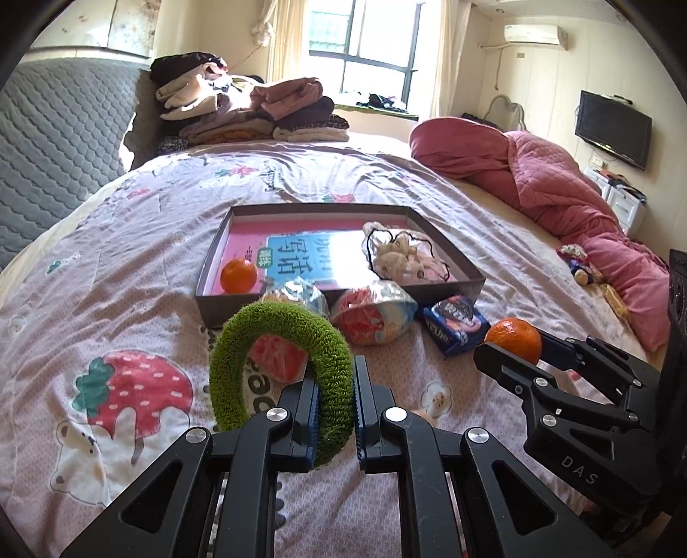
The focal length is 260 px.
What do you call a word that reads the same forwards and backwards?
It is called a palindrome.
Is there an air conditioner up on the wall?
Yes, a white one.
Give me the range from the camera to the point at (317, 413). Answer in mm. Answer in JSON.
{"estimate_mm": 89}
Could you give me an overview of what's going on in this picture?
Black grippers reach over a bed with a patterned sheet, one holding a fuzzy green ring and another holding an orange fruit. A shallow open box and a few wrapped packages sit on the bed. Behind them are a pile of folded fabric, a bright window and a rumpled pink quilt.
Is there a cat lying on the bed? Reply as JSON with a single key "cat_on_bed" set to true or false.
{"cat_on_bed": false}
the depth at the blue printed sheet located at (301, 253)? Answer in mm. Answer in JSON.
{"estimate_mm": 331}
